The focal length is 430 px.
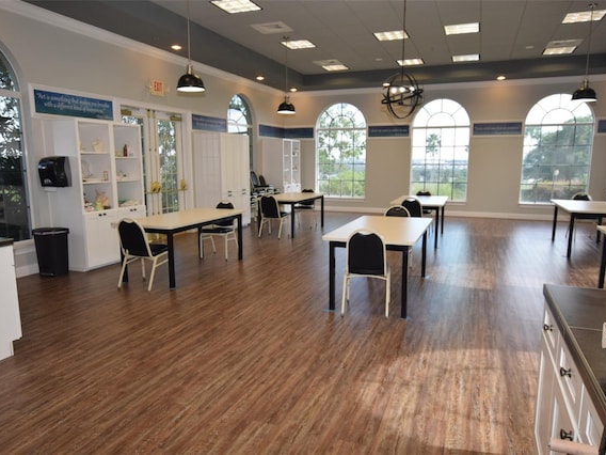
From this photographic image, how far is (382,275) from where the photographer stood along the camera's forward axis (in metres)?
4.26

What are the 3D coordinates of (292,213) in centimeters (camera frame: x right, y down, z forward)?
(-20, -28, 848)

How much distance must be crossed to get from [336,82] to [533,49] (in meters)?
4.73

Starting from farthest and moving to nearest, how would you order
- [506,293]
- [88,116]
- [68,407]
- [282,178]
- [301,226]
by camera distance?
[282,178] → [301,226] → [88,116] → [506,293] → [68,407]

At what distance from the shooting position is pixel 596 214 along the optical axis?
657 centimetres

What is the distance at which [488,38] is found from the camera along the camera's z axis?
8.42 metres

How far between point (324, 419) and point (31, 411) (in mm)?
1858

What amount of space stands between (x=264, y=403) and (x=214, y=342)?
1085 mm

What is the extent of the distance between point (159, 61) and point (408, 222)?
553 cm

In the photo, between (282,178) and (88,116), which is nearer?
(88,116)

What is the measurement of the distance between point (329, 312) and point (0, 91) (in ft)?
16.2

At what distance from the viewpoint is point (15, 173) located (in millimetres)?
5795

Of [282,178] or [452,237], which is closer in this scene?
[452,237]

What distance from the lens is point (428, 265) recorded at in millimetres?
6444

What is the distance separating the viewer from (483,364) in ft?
11.0

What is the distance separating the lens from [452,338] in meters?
3.84

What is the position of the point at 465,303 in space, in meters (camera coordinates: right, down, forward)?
(1.78, 0.84, 4.73)

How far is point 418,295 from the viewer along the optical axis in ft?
16.5

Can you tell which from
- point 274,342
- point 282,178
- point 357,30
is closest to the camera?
point 274,342

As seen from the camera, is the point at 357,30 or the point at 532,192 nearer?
the point at 357,30

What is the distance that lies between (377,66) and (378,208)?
4000 millimetres

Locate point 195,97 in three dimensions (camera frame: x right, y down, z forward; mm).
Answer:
(-2231, -2698, 8998)

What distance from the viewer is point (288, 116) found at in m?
13.3
